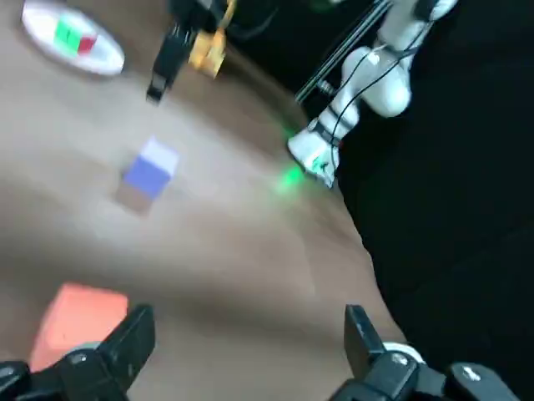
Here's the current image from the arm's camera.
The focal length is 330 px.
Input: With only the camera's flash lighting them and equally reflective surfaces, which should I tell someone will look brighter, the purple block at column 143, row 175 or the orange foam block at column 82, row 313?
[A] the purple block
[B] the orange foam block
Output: [B] the orange foam block
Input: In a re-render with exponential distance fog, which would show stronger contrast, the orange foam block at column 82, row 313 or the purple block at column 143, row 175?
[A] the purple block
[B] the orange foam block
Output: [B] the orange foam block
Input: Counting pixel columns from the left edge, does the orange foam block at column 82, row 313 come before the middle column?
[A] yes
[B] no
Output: [A] yes
